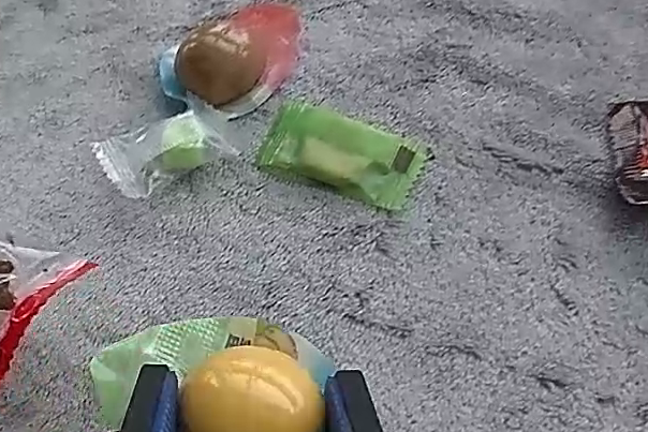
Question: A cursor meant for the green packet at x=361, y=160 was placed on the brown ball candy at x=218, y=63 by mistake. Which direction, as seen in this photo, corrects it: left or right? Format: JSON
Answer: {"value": "right"}

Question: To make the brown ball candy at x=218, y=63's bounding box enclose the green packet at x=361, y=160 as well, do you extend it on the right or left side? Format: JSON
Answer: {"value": "right"}

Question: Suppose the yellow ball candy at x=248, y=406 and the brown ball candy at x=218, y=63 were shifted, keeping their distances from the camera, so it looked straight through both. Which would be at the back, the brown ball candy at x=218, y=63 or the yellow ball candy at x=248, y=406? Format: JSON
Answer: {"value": "the brown ball candy"}

